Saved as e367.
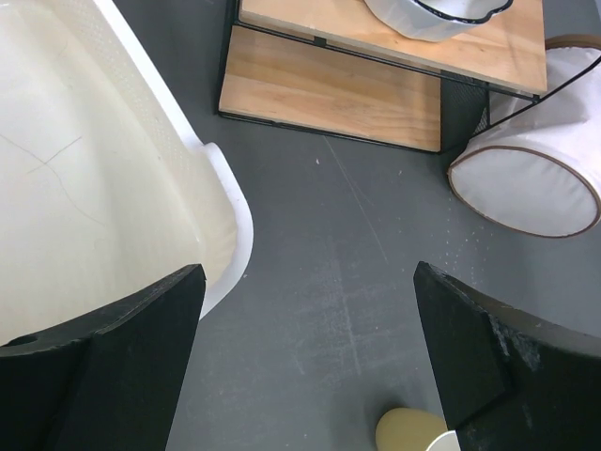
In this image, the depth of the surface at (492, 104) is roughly 415 mm.
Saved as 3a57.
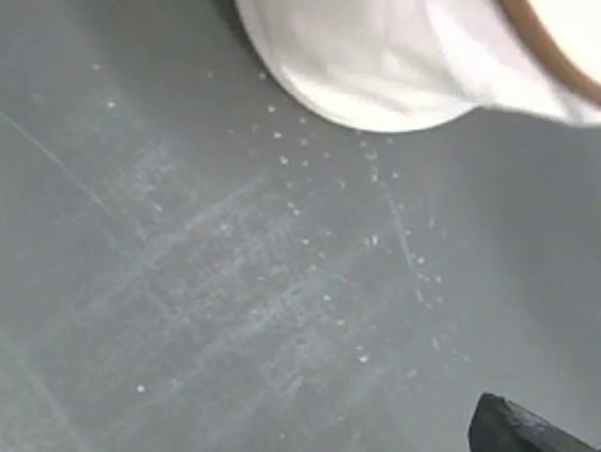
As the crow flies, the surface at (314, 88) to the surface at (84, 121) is 101 mm.
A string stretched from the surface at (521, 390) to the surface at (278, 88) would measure 205 mm.
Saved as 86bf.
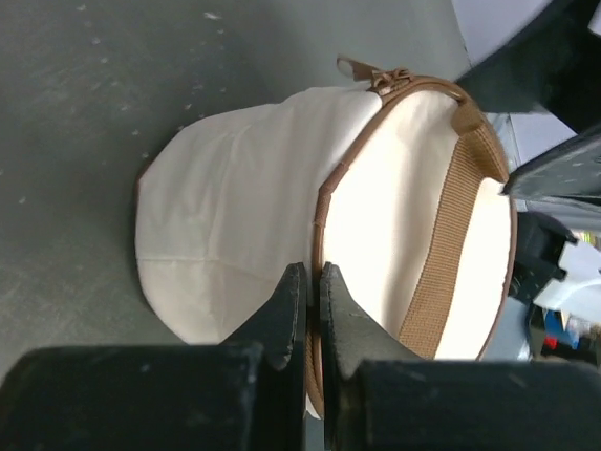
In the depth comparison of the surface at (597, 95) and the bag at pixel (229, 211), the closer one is the bag at pixel (229, 211).
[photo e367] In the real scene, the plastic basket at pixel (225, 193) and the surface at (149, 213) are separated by 196 mm, point to point.
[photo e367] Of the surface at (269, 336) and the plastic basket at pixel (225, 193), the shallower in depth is the plastic basket at pixel (225, 193).
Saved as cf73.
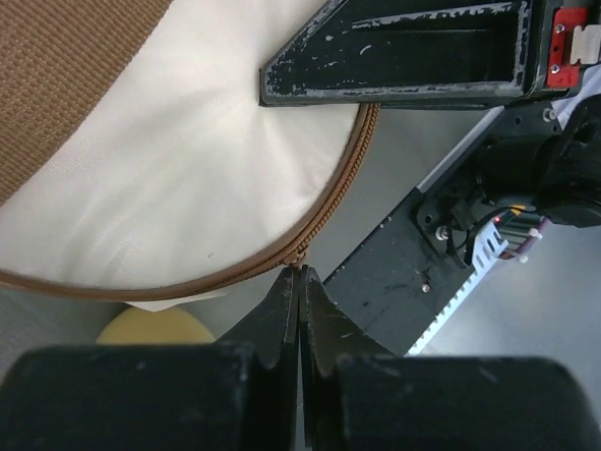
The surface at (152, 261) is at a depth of 126 mm.
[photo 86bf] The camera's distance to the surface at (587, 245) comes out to 405 mm.
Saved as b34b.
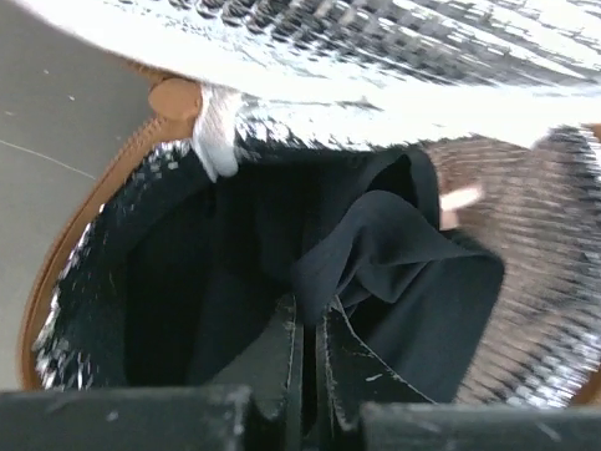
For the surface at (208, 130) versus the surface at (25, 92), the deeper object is the surface at (25, 92).
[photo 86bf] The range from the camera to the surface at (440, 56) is 501 mm.
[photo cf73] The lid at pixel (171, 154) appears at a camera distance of 127 mm.
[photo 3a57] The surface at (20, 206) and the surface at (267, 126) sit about 117 mm from each other.
